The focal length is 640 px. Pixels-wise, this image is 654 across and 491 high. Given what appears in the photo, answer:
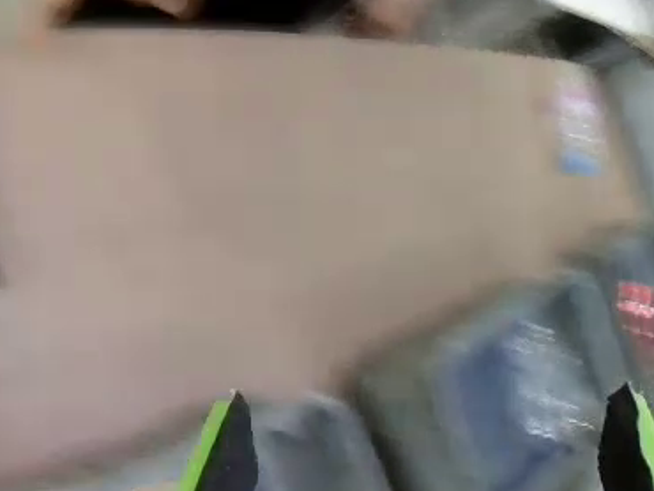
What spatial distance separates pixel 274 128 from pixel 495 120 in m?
0.344

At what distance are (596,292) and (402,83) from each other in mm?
324

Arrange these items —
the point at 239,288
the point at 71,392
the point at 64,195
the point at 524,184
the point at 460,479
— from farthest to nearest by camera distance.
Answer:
the point at 524,184 → the point at 239,288 → the point at 460,479 → the point at 64,195 → the point at 71,392

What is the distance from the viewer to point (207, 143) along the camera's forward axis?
0.469 meters

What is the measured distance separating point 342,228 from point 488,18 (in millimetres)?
1032

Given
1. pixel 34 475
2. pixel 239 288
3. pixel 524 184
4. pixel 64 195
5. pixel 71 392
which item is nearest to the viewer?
pixel 34 475

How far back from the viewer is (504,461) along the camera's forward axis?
57.2 centimetres

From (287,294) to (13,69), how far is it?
0.834 ft

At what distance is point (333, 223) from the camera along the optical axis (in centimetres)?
52.9

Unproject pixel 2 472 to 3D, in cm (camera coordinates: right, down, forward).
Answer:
(-18.5, 12.6, 31.6)

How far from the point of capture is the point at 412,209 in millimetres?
601

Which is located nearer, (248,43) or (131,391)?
(131,391)

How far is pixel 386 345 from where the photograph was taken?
529mm

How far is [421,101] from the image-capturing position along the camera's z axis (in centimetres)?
65.9

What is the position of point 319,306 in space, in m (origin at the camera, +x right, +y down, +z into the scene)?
(-0.006, 0.047, 0.496)

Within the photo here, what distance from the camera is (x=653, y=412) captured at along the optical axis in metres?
0.661

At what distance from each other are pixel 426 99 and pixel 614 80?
3342mm

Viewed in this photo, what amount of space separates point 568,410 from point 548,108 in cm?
43.1

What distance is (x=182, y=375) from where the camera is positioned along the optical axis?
0.408m

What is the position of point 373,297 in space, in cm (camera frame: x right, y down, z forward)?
(3.9, 4.4, 53.5)

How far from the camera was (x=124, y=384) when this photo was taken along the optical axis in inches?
14.95

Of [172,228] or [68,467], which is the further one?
[172,228]
